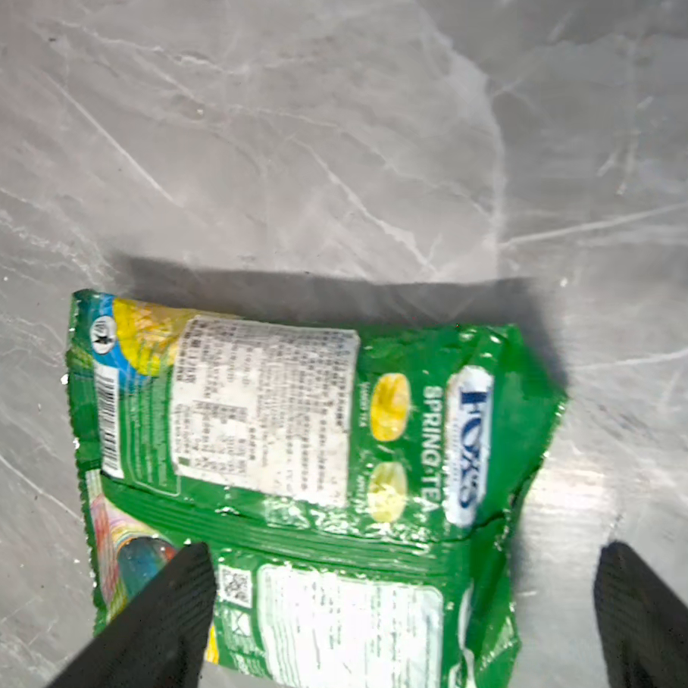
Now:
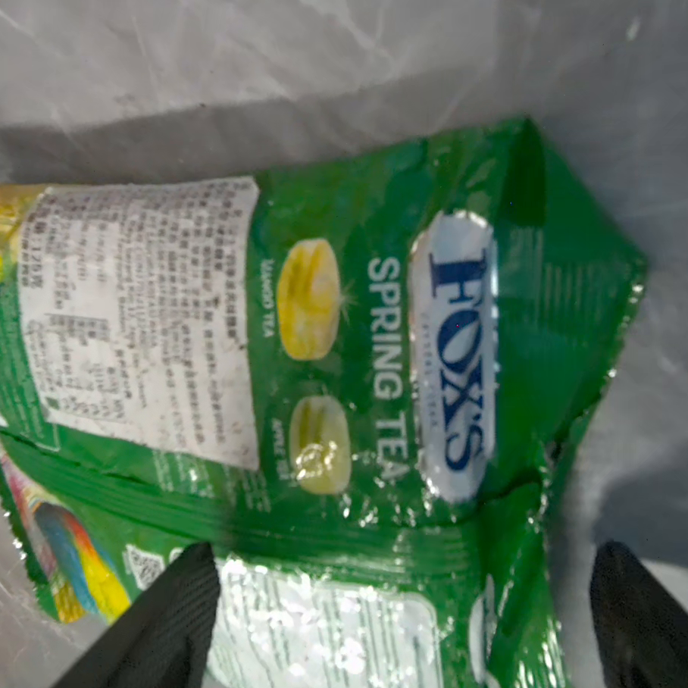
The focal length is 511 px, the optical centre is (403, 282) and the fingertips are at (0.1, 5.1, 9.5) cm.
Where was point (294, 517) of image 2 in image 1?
[361, 538]
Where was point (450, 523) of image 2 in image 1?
[457, 540]
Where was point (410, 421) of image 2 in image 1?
[442, 478]
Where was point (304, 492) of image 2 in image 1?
[372, 521]
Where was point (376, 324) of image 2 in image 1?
[426, 422]
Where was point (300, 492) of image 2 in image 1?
[369, 521]
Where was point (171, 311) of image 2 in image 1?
[297, 407]
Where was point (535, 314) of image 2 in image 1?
[509, 421]
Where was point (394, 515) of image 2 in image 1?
[426, 535]
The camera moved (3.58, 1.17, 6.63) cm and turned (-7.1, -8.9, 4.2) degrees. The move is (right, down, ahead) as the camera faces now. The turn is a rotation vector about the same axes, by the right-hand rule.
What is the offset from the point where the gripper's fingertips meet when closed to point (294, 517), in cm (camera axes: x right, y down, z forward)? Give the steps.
In image 1: (361, 538)
Lens distortion: small
With the camera's turn undone = (361, 538) rotated by (7.1, 8.9, -4.2) degrees = (456, 463)
Disparity in x = 456 − 294 = 162 px
Pixels from centre = 456 − 403 = 53 px
Depth = (focal length × move right − pixels from centre × move ahead) / disparity = (511 × 3.58 − 53 × 6.63) / 162 = (1829.38 − 351.39) / 162 = 1477.99 / 162 = 9.1 cm
Right of the camera ≈ -2.0 cm
Down from the camera ≈ 3.9 cm
Offset = (right, down, depth) − fingertips = (-2.0, 3.9, 9.1) − (0.1, 5.1, 9.5) = (-2.1, -1.2, -0.4) cm
Between the fingers? maybe
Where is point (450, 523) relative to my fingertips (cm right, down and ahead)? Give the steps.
In image 1: (457, 540)
Lens distortion: small
With the camera's turn undone = (457, 540) rotated by (7.1, 8.9, -4.2) degrees = (551, 464)
Disparity in x = 551 − 450 = 101 px
Pixels from centre = 551 − 403 = 148 px
Depth = (focal length × move right − pixels from centre × move ahead) / disparity = (511 × 3.58 − 148 × 6.63) / 101 = (1829.38 − 981.24) / 101 = 848.14 / 101 = 8.4 cm
Right of the camera ≈ 0.8 cm
Down from the camera ≈ 3.7 cm
Offset = (right, down, depth) − fingertips = (0.8, 3.7, 8.4) − (0.1, 5.1, 9.5) = (0.7, -1.4, -1.1) cm
Between the fingers? maybe
